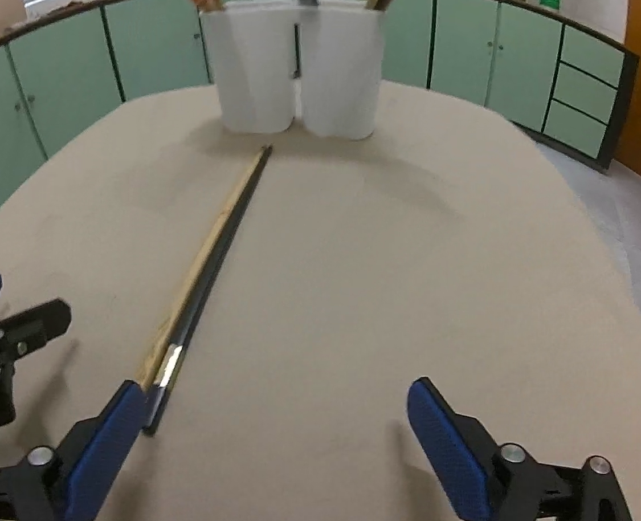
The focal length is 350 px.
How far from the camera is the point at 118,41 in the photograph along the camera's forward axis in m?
1.09

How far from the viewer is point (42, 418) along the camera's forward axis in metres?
0.11

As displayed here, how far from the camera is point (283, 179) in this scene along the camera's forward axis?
247 mm

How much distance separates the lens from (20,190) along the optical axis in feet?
0.87

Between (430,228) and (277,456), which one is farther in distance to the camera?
(430,228)

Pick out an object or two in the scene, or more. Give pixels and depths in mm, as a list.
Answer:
- holder (338, 72): 252 mm

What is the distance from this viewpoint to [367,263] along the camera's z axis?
187 mm

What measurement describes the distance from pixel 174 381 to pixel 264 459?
0.05 meters

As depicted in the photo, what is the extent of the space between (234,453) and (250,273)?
3.67 inches

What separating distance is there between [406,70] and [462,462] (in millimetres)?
2245

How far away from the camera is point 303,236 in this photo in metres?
0.20

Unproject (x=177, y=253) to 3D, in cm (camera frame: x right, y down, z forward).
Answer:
(-8.2, -0.4, 19.0)

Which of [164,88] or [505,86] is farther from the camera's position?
[505,86]

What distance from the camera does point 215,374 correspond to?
0.14m

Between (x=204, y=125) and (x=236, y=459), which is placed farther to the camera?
(x=204, y=125)

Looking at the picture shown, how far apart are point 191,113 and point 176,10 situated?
4.700 ft

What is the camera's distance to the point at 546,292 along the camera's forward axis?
174mm

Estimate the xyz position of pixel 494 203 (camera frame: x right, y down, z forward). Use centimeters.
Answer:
(13.0, -4.4, 23.6)
